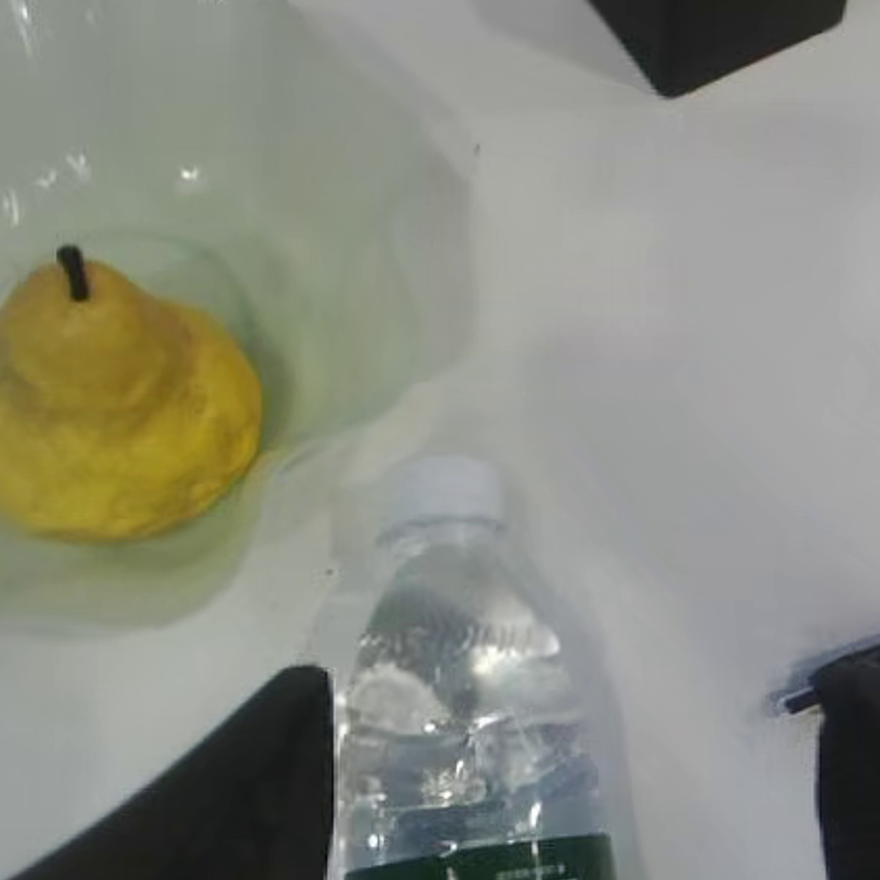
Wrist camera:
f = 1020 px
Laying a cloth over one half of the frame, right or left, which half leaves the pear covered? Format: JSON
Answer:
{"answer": "left"}
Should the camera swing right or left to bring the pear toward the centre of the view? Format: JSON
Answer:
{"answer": "left"}
